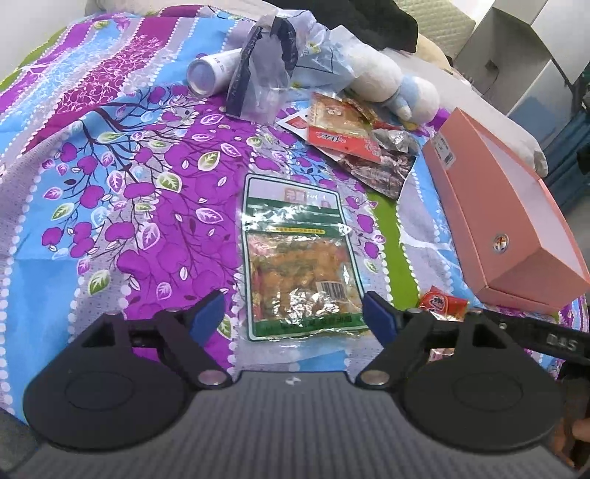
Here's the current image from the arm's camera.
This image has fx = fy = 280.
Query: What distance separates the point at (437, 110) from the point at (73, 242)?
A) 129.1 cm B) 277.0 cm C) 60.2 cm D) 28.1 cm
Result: C
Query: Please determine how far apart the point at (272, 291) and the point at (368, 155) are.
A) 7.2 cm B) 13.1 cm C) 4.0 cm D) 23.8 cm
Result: D
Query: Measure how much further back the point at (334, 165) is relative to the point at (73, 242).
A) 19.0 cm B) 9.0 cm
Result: A
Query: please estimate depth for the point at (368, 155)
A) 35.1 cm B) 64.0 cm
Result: A
